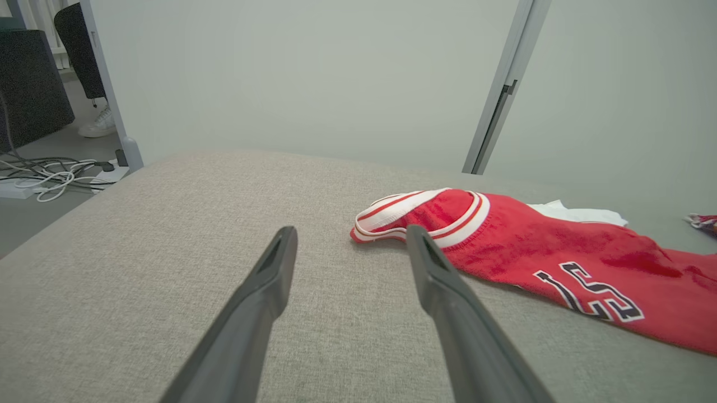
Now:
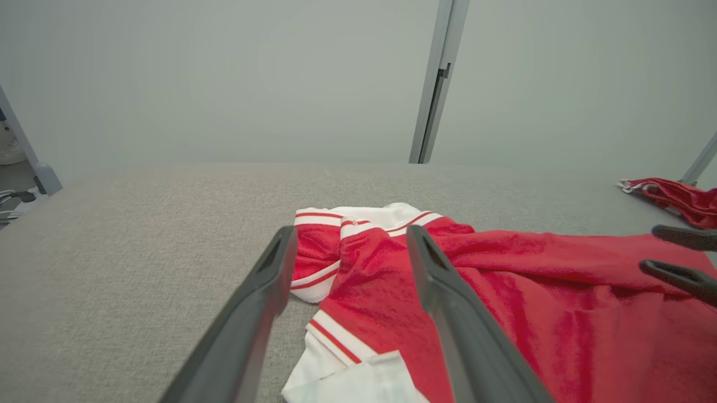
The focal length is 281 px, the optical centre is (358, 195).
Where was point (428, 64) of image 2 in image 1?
[493, 79]
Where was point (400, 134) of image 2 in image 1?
[456, 145]
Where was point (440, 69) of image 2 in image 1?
[505, 85]
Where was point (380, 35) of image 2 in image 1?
[449, 48]
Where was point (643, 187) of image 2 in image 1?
[714, 223]
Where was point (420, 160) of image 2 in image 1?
[474, 170]
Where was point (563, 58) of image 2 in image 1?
[637, 84]
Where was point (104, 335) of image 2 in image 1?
[211, 279]
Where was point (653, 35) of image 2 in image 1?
out of view
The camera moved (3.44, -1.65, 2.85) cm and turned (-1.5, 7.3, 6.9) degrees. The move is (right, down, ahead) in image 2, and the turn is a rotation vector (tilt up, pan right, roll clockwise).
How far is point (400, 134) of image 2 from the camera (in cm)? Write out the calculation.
Same point in image 1: (456, 145)
Lens distortion: small
With the camera's turn undone = (456, 145) rotated by (1.5, -7.3, -6.9) degrees = (411, 130)
Disparity in x = 411 - 400 = 11 px
Pixels from centre = 411 - 358 = 53 px
Depth = (focal length * move right - pixels from centre * move ahead) / disparity = (281 * 3.44 - 53 * 2.85) / 11 = (966.64 - 151.05) / 11 = 815.59 / 11 = 74.1 cm
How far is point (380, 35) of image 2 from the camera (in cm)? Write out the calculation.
Same point in image 1: (449, 48)
Lens distortion: small
With the camera's turn undone = (449, 48) rotated by (1.5, -7.3, -6.9) degrees = (394, 35)
Disparity in x = 394 - 380 = 14 px
Pixels from centre = 394 - 358 = 36 px
Depth = (focal length * move right - pixels from centre * move ahead) / disparity = (281 * 3.44 - 36 * 2.85) / 14 = (966.64 - 102.6) / 14 = 864.04 / 14 = 61.7 cm
